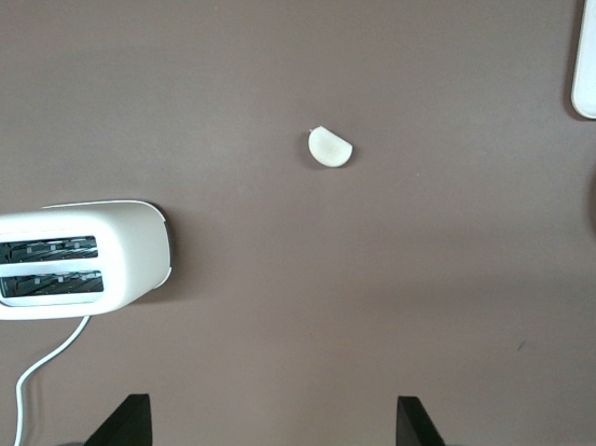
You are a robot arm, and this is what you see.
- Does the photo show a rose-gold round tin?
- no
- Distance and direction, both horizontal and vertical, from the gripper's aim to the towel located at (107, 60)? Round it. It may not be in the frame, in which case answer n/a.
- n/a
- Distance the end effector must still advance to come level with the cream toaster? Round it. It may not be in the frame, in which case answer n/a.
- about 35 cm
